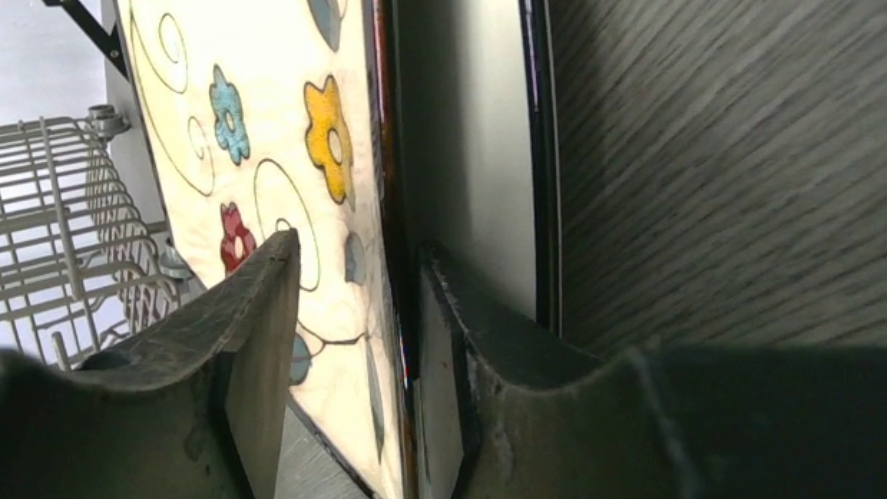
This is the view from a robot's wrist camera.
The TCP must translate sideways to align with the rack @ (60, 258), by 16.7 centimeters left.
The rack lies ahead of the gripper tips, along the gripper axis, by 10.2 centimeters.
